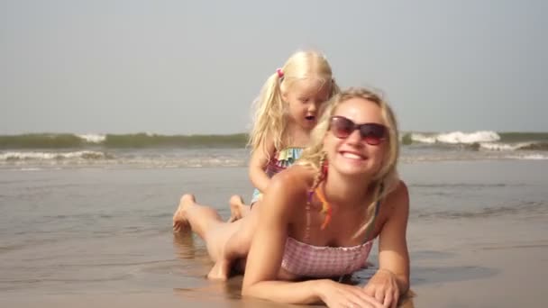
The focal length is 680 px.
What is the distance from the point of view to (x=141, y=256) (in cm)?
468

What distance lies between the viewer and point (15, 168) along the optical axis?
47.1 ft

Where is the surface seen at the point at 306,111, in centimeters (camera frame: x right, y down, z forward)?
(23, -30, 468)

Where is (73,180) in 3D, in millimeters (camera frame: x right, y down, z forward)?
(-3221, 427, 10867)

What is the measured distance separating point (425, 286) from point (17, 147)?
24838mm

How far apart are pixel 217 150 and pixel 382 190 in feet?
69.9

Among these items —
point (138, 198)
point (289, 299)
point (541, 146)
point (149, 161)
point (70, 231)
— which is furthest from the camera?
point (541, 146)

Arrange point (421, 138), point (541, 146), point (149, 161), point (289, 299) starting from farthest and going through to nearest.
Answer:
point (421, 138) → point (541, 146) → point (149, 161) → point (289, 299)

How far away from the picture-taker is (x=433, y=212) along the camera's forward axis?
680 cm

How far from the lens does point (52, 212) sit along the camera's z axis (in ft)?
22.5

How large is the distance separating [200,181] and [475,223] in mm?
5517

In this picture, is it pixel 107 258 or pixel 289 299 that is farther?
pixel 107 258

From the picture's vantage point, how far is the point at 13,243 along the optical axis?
5152 millimetres

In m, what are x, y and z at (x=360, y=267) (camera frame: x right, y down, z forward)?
(0.51, 0.67, 3.97)

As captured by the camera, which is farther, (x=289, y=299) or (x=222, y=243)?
(x=222, y=243)

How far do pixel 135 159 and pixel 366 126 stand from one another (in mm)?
15112

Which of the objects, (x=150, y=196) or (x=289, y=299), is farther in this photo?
(x=150, y=196)

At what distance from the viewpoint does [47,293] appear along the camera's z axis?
3439 mm

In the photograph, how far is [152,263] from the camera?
4.41 meters

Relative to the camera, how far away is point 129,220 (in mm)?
6430

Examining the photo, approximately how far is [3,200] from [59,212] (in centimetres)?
144

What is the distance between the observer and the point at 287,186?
9.96ft

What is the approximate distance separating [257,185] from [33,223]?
2.70 m
